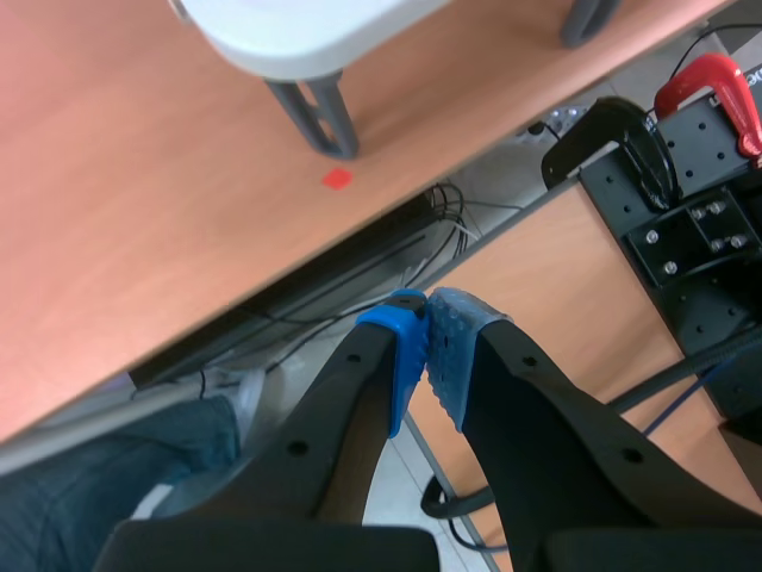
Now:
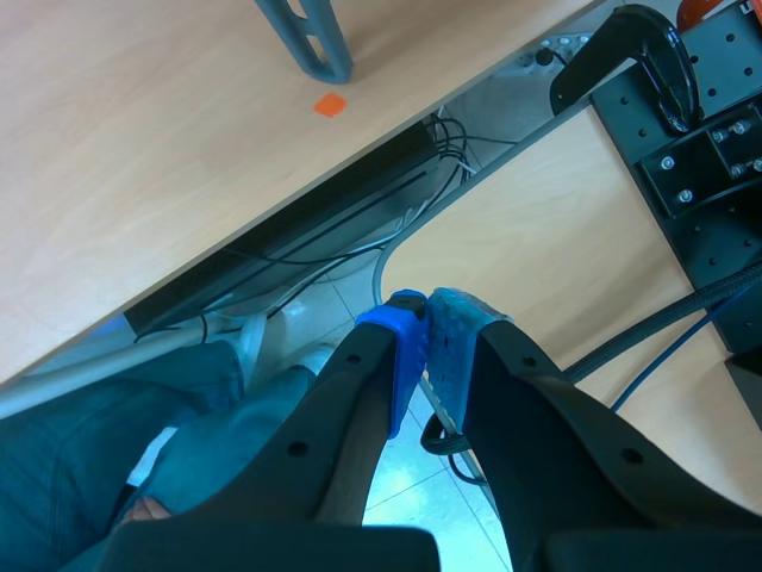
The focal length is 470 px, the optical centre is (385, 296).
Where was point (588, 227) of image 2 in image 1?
[581, 294]
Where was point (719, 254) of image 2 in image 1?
[706, 322]
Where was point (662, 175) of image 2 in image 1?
[648, 248]
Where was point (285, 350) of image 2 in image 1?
[282, 406]
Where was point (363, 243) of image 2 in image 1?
[363, 300]
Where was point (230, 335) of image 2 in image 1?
[228, 390]
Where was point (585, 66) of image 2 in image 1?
[573, 145]
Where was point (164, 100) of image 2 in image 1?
[182, 171]
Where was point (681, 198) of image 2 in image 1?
[667, 269]
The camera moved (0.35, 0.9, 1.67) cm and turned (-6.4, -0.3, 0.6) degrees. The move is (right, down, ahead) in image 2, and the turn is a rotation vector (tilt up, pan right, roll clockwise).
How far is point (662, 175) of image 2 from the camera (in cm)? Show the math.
Match in image 1: (648, 248)
Lens distortion: small
With the camera's turn undone = (648, 248) rotated by (6.4, 0.3, -0.6) degrees = (655, 191)
Shift in y = 191 - 175 = 16 px
Pixels from centre = 191 - 296 = -105 px
Depth = (focal length · move down - pixels from centre · move ahead) / shift = (470 · 0.9 - (-105) · 1.67) / 16 = (423 - (-175.35)) / 16 = 598.35 / 16 = 37.4 cm
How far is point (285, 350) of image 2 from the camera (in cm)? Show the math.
Match in image 1: (282, 406)
Lens distortion: small
With the camera's turn undone = (282, 406) rotated by (6.4, 0.3, -0.6) degrees = (287, 353)
Shift in y = 353 - 350 = 3 px, too small to triangulate
Depth by eye ≈ 121.7 cm
